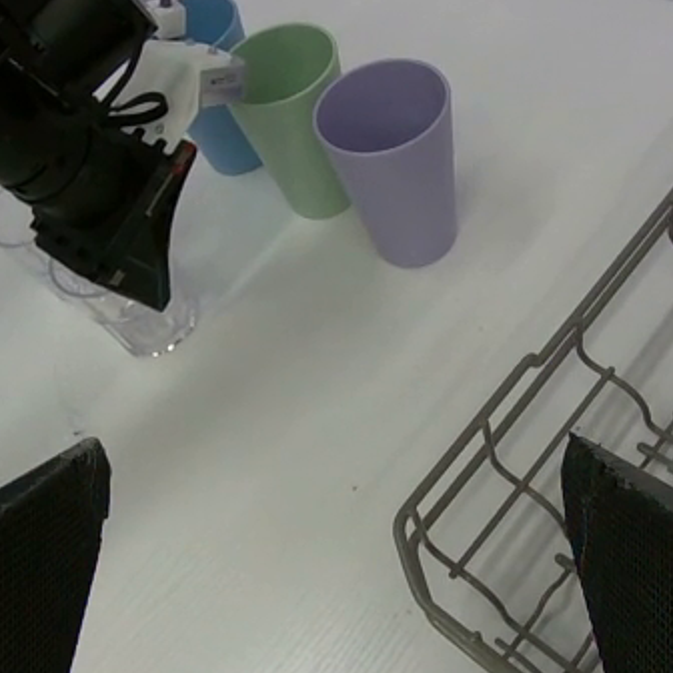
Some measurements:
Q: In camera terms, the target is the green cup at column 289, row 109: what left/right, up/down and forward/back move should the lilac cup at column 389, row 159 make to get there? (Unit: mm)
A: 63mm to the left, then 45mm up, then 50mm forward
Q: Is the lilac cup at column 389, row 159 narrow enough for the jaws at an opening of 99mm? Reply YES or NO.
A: YES
